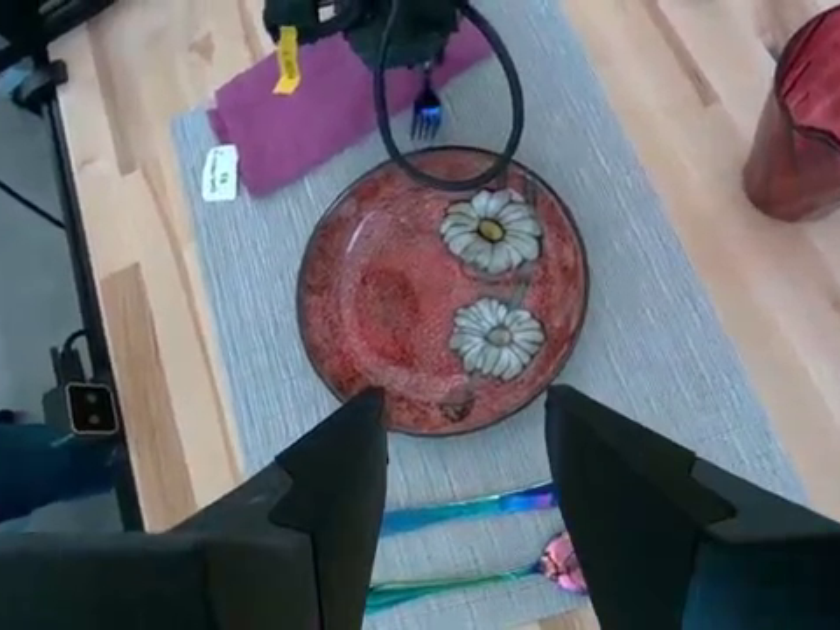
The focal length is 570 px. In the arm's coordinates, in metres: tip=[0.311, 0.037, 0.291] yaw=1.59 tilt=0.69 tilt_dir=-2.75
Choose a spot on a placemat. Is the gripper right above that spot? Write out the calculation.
Placemat: pixel (653, 364)
Where the gripper would land: (557, 459)
Gap right in the image ≈ 0.066 m
Gap up in the image ≈ 0.062 m
Image right, in the arm's axes = (cos(yaw), sin(yaw)) = (cos(1.59), sin(1.59)) = (-0.019, 1.000)
Image up, in the arm's axes = (-sin(yaw), cos(yaw)) = (-1.000, -0.019)
Move = gap right × image right + gap up × image up = 0.066 × (-0.019, 1.000) + 0.062 × (-1.000, -0.019) = (-0.063, 0.065) m
Goal = tip + move = (0.311, 0.037) + (-0.063, 0.065) = (0.248, 0.102) m
Length of the move = √((-0.063)² + 0.065²) = 0.091 m
Lined up (within 0.02 m)? 0.091 ≥ 0.02, so no
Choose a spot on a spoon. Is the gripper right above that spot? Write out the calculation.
Spoon: pixel (389, 594)
Where the gripper would land: (557, 459)
Gap right in the image ≈ -0.119 m
Gap up in the image ≈ -0.091 m
Image right, in the arm's axes = (cos(yaw), sin(yaw)) = (cos(1.59), sin(1.59)) = (-0.019, 1.000)
Image up, in the arm's axes = (-sin(yaw), cos(yaw)) = (-1.000, -0.019)
Move = gap right × image right + gap up × image up = -0.119 × (-0.019, 1.000) + (-0.091) × (-1.000, -0.019) = (0.093, -0.117) m
Goal = tip + move = (0.311, 0.037) + (0.093, -0.117) = (0.404, -0.080) m
Length of the move = √(0.093² + (-0.117)²) = 0.149 m
Lined up (within 0.02 m)? 0.149 ≥ 0.02, so no
